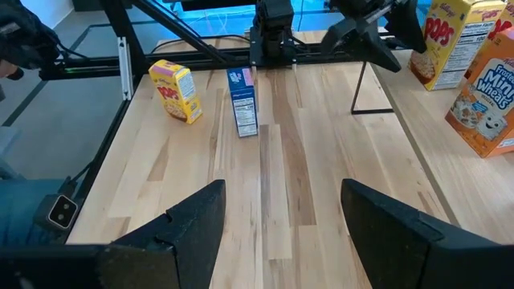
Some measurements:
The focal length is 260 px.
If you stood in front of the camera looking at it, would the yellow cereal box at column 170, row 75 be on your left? no
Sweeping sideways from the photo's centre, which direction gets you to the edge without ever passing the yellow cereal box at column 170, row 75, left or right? right
